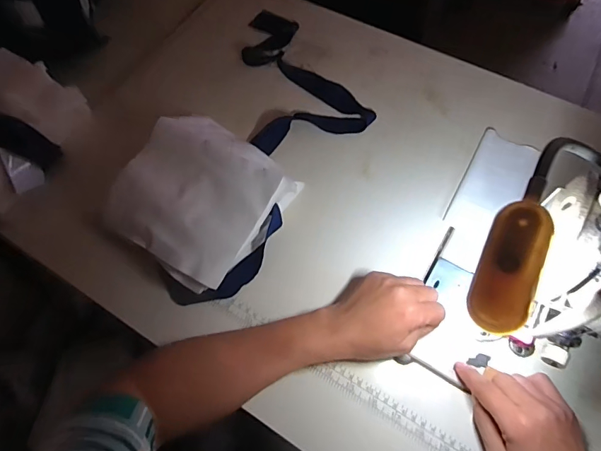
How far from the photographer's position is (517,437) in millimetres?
342

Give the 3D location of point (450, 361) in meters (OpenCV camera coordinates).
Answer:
(0.155, 0.140, 0.428)

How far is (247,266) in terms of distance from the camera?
0.472m

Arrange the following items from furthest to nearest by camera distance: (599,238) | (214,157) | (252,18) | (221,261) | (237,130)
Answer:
(252,18), (237,130), (214,157), (221,261), (599,238)

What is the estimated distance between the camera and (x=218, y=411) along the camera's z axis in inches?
15.76

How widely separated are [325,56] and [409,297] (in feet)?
1.283

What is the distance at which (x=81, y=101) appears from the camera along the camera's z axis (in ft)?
1.811

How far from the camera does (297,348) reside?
1.323ft

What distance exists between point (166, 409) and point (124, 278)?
0.159 m

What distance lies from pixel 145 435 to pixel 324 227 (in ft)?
0.888

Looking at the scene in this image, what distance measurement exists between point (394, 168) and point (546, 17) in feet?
4.932

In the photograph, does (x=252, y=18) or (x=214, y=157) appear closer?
(x=214, y=157)

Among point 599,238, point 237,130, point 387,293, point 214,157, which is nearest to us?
point 599,238

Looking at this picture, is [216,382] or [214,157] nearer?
[216,382]

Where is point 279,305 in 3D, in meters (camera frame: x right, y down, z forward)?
(-0.023, 0.088, 0.459)

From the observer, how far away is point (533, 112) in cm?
55.0

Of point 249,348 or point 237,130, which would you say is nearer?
point 249,348

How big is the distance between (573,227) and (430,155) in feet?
0.944

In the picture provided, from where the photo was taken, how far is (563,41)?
159.4 centimetres

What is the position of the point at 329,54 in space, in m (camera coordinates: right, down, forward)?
(0.043, -0.254, 0.610)

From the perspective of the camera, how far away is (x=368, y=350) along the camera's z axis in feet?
1.310

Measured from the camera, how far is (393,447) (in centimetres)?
65.0

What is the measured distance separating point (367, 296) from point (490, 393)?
5.38 inches
